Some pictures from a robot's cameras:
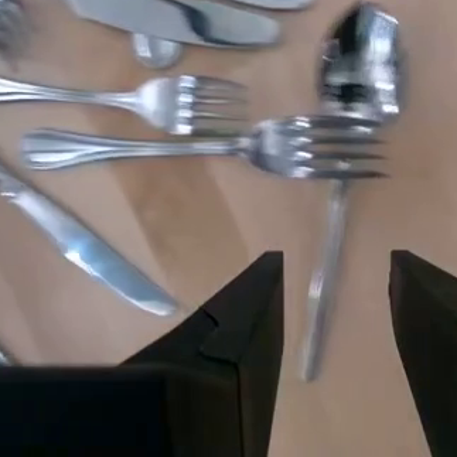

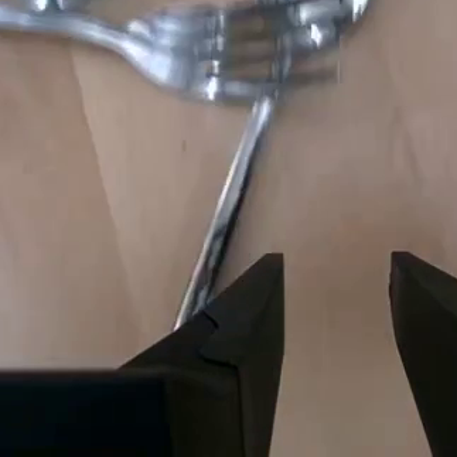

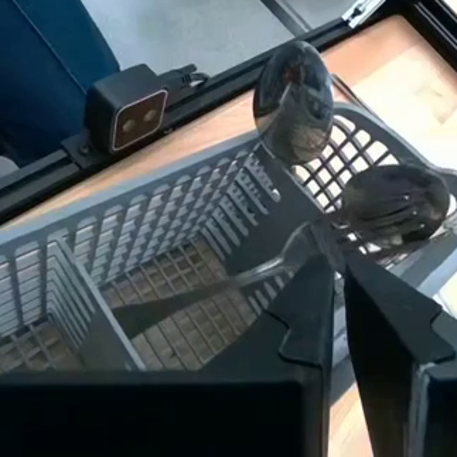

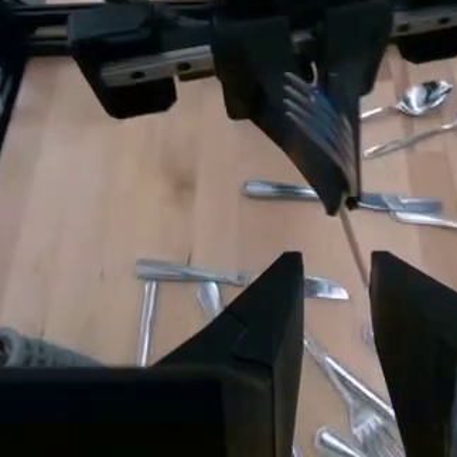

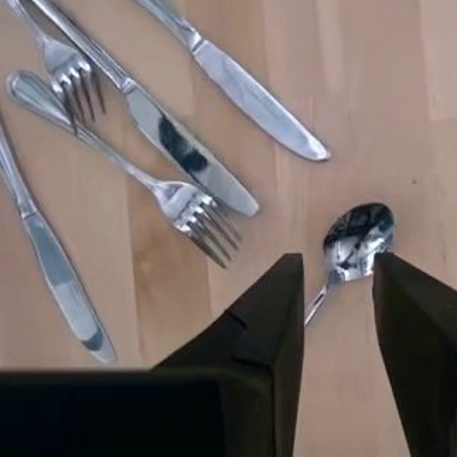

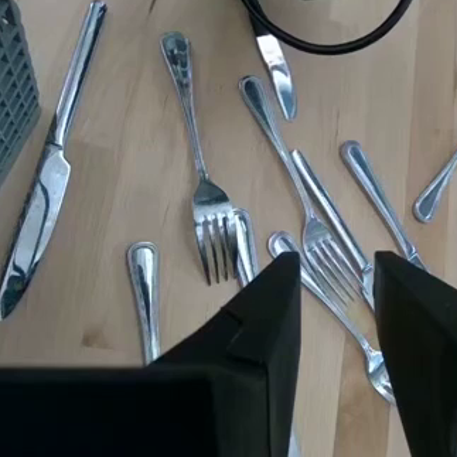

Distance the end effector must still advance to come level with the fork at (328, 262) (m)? 0.228
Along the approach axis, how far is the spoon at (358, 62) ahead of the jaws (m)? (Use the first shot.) 0.100
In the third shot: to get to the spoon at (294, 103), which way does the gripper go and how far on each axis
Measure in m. left 0.010; up 0.026; forward 0.102
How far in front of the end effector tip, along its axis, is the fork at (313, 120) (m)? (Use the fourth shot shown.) 0.084
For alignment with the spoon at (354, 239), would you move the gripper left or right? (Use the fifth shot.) right
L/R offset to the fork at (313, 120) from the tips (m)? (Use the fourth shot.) left 0.003
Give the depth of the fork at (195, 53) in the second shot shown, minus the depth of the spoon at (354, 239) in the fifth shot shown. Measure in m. -0.118
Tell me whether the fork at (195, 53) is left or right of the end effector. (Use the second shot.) left
